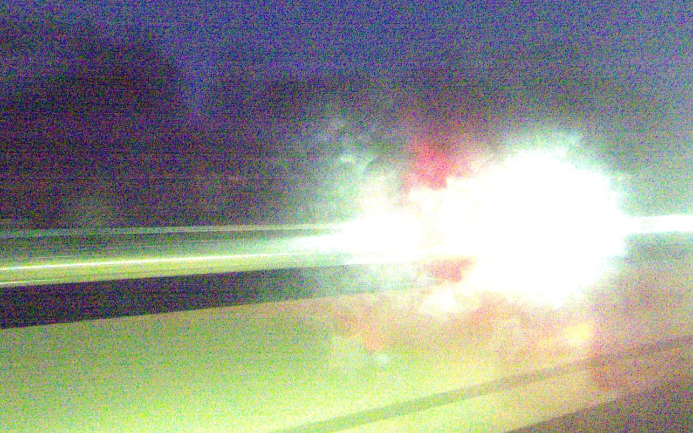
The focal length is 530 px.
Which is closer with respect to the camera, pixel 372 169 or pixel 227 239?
pixel 227 239

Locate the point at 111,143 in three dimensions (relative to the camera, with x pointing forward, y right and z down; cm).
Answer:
(4020, -1798, -536)

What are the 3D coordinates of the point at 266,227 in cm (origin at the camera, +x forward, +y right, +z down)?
(3310, -500, 61)

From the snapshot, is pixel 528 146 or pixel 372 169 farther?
pixel 528 146

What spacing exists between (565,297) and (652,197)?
6527 cm

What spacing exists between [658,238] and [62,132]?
40987 mm

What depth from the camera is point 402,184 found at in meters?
44.8

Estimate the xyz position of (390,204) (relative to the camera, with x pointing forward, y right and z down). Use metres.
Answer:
(41.49, 3.43, -0.97)

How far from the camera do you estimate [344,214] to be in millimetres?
38212

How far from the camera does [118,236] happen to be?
26.8 m

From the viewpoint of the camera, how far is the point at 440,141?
52.0m

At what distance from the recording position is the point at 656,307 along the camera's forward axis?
14.6ft

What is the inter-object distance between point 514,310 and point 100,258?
49.8ft

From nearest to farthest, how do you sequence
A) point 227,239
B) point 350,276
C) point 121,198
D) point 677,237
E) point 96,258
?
point 350,276
point 677,237
point 96,258
point 227,239
point 121,198

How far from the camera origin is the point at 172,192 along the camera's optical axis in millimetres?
33863

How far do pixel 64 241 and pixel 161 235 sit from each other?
4.45 m

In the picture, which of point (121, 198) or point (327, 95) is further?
point (327, 95)

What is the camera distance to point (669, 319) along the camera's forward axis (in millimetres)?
4602

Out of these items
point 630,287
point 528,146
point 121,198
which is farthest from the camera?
point 528,146

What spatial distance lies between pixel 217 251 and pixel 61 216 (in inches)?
604

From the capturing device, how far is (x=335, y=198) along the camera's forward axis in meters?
39.3

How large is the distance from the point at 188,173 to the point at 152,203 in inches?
128

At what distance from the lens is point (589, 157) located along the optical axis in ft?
212
